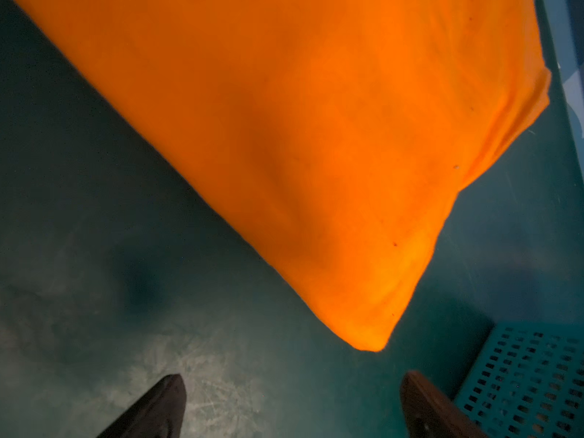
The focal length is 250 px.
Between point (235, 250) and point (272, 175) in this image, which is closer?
point (272, 175)

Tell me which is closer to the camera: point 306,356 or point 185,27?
point 185,27

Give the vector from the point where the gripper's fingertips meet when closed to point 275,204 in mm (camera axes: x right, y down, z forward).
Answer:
(-10, -59, 22)

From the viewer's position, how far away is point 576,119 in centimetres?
38.2

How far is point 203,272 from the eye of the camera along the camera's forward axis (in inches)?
5.11

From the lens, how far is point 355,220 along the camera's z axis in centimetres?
12.8

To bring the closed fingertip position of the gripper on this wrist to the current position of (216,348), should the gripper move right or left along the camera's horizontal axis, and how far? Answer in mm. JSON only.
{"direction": "left", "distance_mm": 44}

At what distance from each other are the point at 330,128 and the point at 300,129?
0.016 metres

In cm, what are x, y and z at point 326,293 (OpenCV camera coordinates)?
(1.8, 3.7, 13.0)

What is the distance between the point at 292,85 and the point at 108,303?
12.3cm

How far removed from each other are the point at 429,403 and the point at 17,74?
0.177m

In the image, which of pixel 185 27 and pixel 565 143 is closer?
pixel 185 27

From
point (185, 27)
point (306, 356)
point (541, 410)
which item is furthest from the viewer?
point (541, 410)

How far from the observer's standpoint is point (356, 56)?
0.121 m

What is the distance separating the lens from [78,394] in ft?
0.354

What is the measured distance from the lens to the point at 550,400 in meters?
0.202

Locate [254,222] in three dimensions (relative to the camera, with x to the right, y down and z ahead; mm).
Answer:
(-17, 2, 117)

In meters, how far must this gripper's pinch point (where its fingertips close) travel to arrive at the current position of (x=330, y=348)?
0.091

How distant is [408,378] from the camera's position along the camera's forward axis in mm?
85

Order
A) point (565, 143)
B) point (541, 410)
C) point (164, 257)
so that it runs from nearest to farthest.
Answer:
point (164, 257) < point (541, 410) < point (565, 143)

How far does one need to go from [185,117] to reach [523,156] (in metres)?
0.387

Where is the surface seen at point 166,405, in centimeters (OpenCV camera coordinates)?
(-4.2, 5.8, 8.1)

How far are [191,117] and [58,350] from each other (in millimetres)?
107

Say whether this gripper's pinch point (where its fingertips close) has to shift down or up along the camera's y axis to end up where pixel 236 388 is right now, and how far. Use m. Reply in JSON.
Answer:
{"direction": "down", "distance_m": 0.041}

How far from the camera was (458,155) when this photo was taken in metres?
0.161

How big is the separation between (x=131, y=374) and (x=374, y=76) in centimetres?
18.3

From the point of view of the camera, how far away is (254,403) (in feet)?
0.485
